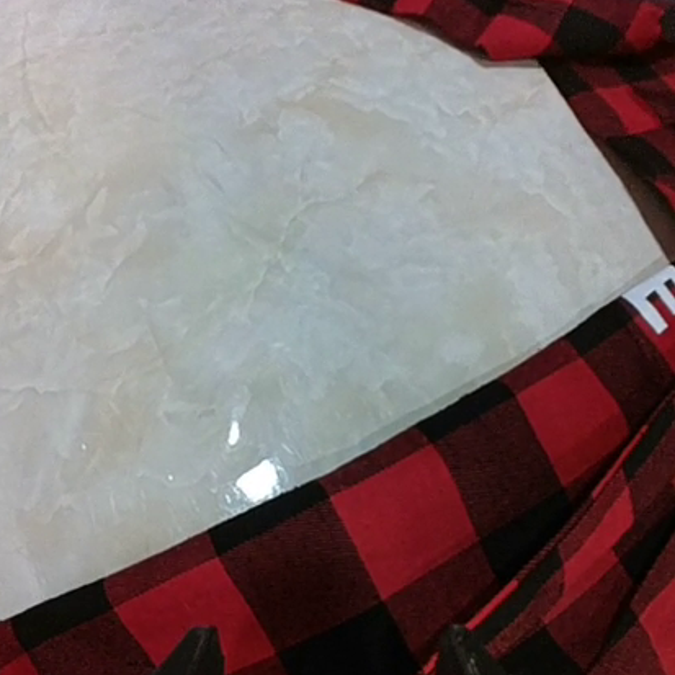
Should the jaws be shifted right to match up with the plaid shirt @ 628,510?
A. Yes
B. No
A. Yes
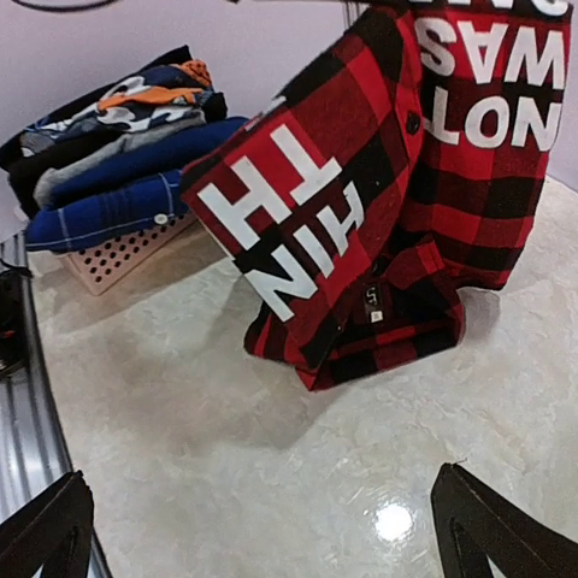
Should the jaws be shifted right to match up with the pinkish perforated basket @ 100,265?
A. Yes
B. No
B. No
